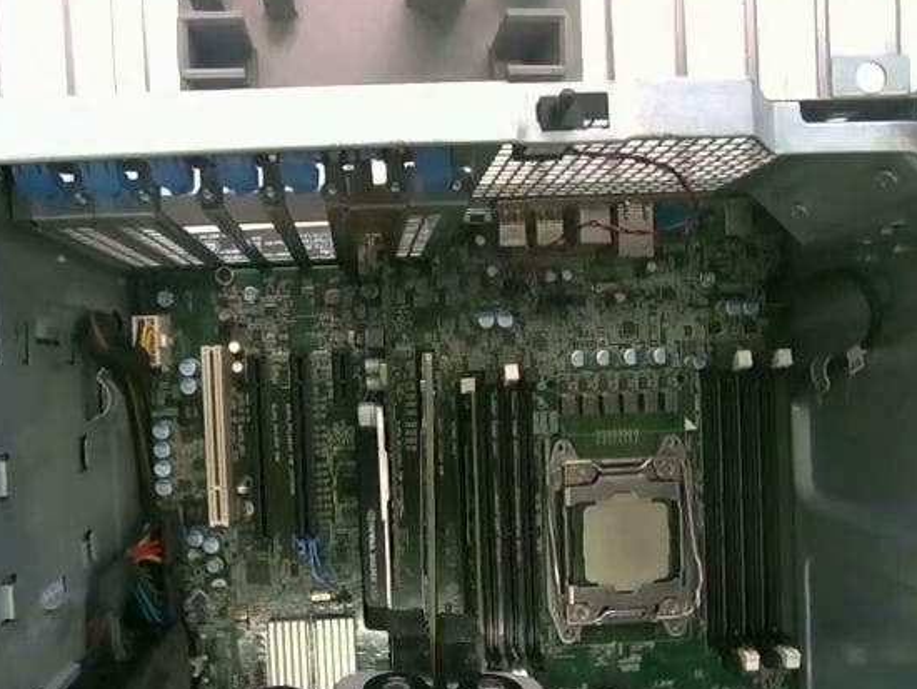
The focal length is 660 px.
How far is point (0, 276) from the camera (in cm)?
20.7
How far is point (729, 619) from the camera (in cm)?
33.3
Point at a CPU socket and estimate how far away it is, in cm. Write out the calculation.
Pixel: (621, 528)
Opposite edges: (618, 460), (626, 623)
Apparent span = sqrt((626 - 618)^2 + (623 - 460)^2) = 163 px
Actual span ≈ 8.2 cm
Depth = focal length * actual span / apparent span = 660 * 8.2 / 163 = 33.2 cm
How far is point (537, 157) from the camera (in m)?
0.201
